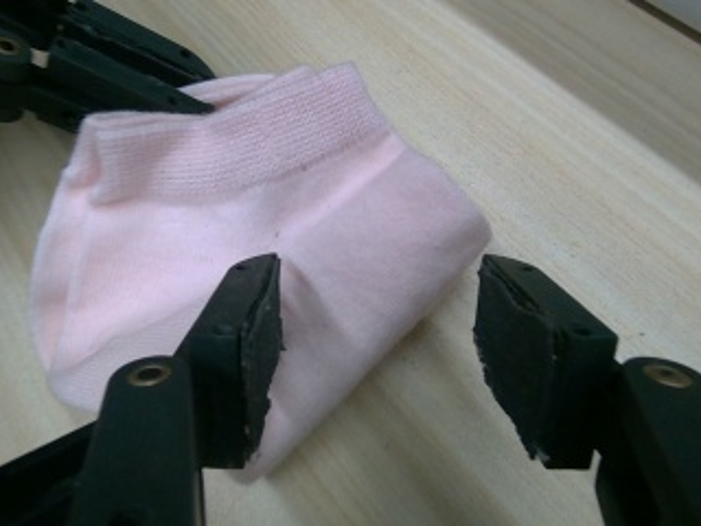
**Question:** Order the spot at x=553, y=202 and the spot at x=29, y=58 by distance to the camera: which is closest? Format: JSON
**Answer:** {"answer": "spot at x=29, y=58"}

**Question:** Is the distance from the camera to the spot at x=18, y=268 smaller than the distance from the camera to the spot at x=421, y=242? Format: JSON
**Answer:** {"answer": false}

**Question:** How far off is the spot at x=680, y=139 from whoever took this picture? I need it in millimeters. Format: JSON
**Answer:** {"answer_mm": 143}

**Question:** Distance, the spot at x=599, y=128 to the spot at x=18, y=268? I need it in millimeters. Format: JSON
**Answer:** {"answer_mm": 179}

**Question:** What's the distance to the spot at x=647, y=215 from the camera position? I need it in millimeters. Format: JSON
**Answer:** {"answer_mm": 135}

**Question:** In this picture, how far from the camera is the spot at x=599, y=128? I need it in millimeters. Format: JSON
**Answer:** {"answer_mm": 146}

